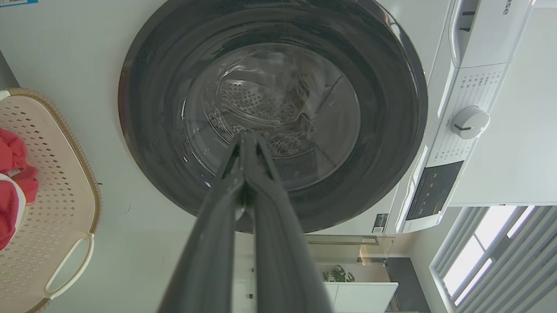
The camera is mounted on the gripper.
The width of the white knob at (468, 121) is 51 millimeters.
